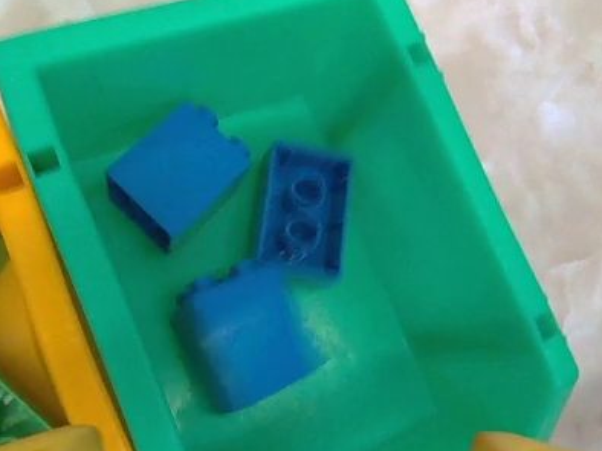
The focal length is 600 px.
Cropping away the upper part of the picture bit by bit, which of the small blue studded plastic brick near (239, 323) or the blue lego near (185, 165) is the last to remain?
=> the small blue studded plastic brick
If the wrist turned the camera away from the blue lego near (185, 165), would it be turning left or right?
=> right
